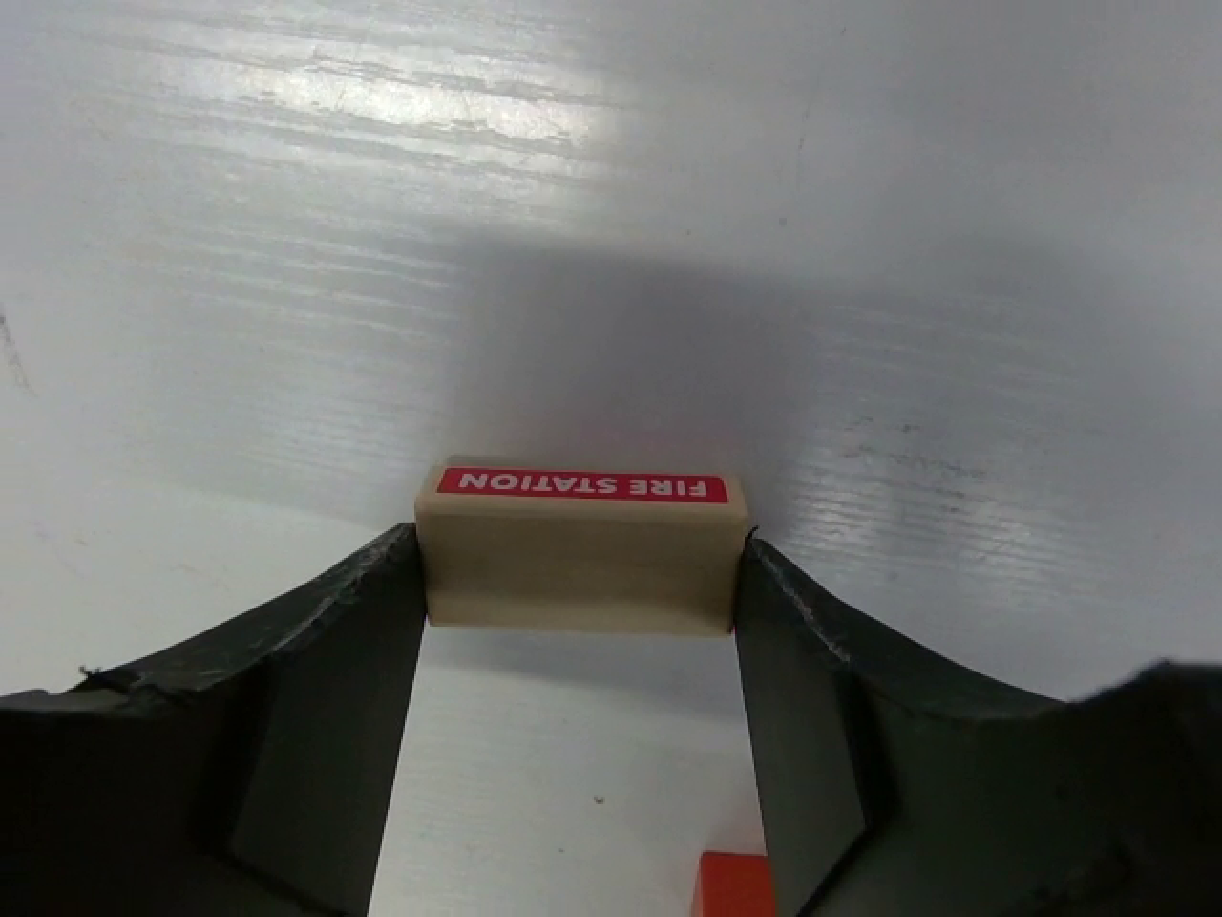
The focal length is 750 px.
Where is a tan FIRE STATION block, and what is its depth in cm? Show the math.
Pixel: (577, 551)
Opposite edges: (419, 541), (739, 554)
Apparent size = sqrt((739 - 419)^2 + (554 - 541)^2) = 320 px
Physical size: about 5.7 cm
Depth = focal length * physical size / apparent size = 750 * 5.7 / 320 = 13.4 cm
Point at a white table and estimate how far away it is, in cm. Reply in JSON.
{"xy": [917, 230], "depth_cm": 12.2}
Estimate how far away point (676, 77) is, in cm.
11.5
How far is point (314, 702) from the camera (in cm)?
9.2
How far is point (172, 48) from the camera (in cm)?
11.7
